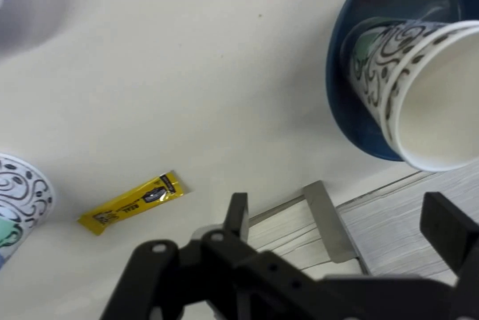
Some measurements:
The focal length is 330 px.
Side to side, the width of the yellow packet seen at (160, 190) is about 2.6 centimetres.
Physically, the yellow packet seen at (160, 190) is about 11.1 centimetres in length.
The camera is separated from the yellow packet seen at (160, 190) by 33.1 centimetres.
